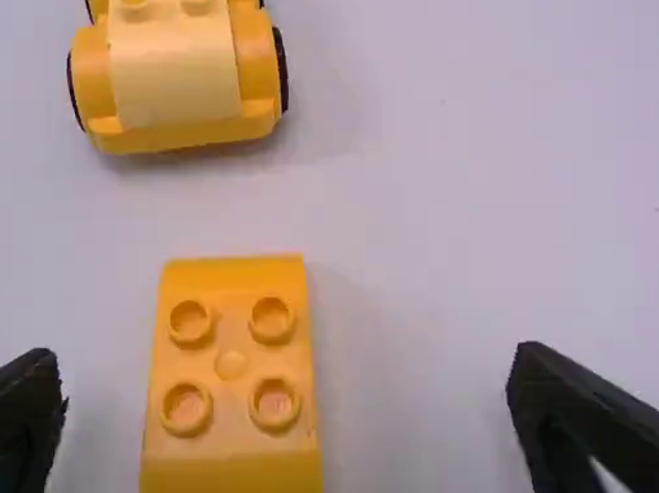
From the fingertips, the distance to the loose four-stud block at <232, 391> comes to 1.1 centimeters.
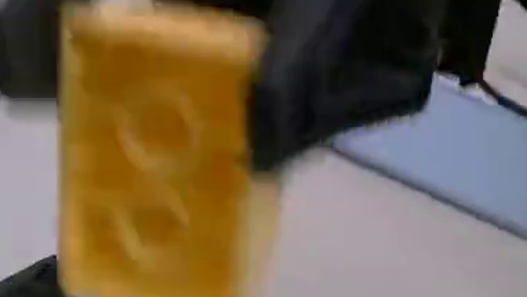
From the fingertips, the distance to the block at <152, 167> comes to 4.1 centimeters.
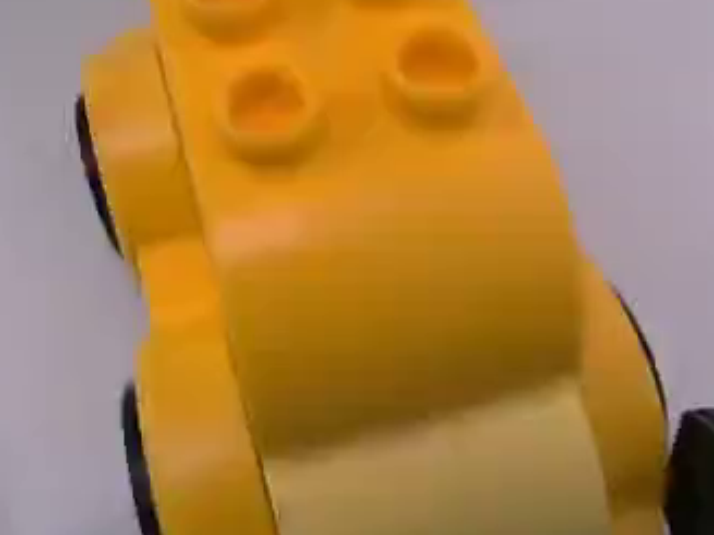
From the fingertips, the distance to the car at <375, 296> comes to 2.9 centimeters.
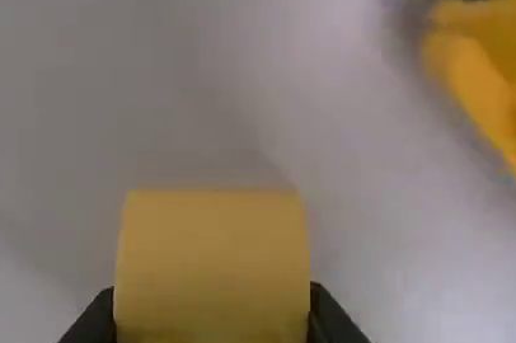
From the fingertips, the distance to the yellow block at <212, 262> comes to 2.1 centimeters.
